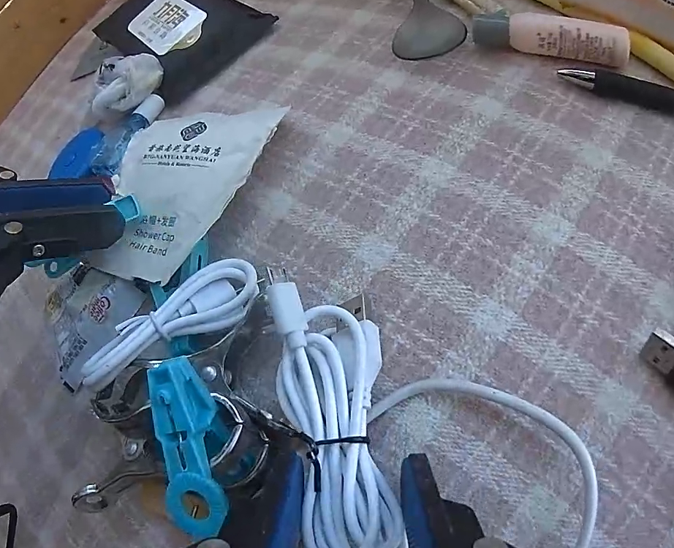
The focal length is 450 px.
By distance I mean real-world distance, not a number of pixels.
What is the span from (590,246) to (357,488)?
0.109 metres

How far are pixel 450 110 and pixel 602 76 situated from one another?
6.8 cm

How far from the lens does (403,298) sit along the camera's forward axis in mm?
149

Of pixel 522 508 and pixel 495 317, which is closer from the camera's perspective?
pixel 522 508

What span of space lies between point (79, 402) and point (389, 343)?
5.67 inches

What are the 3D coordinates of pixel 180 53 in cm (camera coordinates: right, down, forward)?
(-9.3, -13.7, 23.9)

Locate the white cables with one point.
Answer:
(335, 417)

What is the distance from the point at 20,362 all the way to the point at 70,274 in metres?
0.070

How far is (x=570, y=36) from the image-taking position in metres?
0.156

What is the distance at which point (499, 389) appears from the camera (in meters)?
0.128

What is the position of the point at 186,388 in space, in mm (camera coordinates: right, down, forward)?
(-43, 31, 120)

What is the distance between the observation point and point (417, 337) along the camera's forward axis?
0.467 ft

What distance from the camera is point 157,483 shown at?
0.150 meters

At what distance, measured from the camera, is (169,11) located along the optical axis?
0.254 metres

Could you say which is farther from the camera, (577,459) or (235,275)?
(235,275)

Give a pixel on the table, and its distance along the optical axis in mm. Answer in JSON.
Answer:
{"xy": [495, 212], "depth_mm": 151}

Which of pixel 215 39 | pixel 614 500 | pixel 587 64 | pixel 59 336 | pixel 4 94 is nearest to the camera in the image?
pixel 614 500

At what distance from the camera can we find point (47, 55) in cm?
36.6

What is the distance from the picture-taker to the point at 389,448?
5.15 inches
